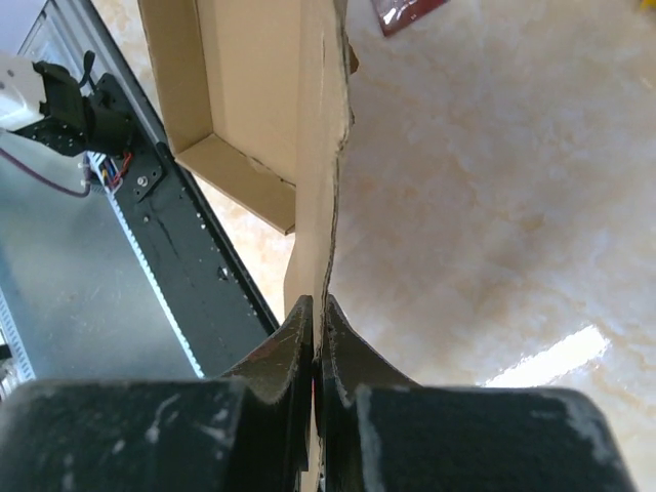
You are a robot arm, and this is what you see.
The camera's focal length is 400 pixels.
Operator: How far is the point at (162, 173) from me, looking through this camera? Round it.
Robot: 0.54m
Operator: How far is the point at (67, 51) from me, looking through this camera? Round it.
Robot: 0.64m
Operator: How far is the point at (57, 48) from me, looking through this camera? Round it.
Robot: 0.65m
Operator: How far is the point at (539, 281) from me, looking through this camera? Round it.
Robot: 0.34m
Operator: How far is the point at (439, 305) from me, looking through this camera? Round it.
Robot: 0.38m
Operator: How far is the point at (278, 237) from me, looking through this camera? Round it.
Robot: 0.47m
